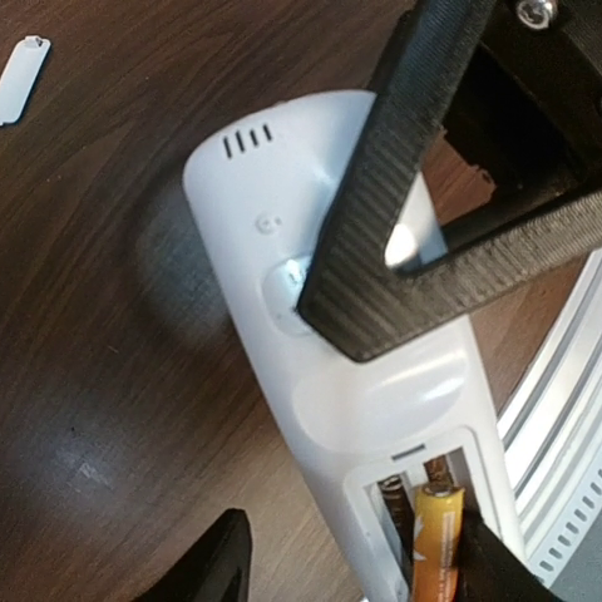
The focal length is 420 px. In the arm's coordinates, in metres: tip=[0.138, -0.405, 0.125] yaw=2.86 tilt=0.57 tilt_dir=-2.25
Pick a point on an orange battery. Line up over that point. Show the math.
Orange battery: pixel (439, 501)
Where the gripper would land: (350, 532)
Offset right in the picture: about 0.015 m
Offset up in the picture: about 0.014 m
Picture right, in the arm's axes = (cos(yaw), sin(yaw)) = (cos(2.86), sin(2.86)) = (-0.961, 0.278)
Picture up, in the arm's axes = (-sin(yaw), cos(yaw)) = (-0.278, -0.961)
Move = offset right * picture right + offset up * picture up = 0.015 * (-0.961, 0.278) + 0.014 * (-0.278, -0.961) = (-0.018, -0.009) m
Goal = tip + move = (0.138, -0.405) + (-0.018, -0.009) = (0.120, -0.414) m
Length of the move = sqrt((-0.018)^2 + (-0.009)^2) = 0.02012 m
Lined up already (within 0.02 m)? 0.02012 >= 0.02, so no
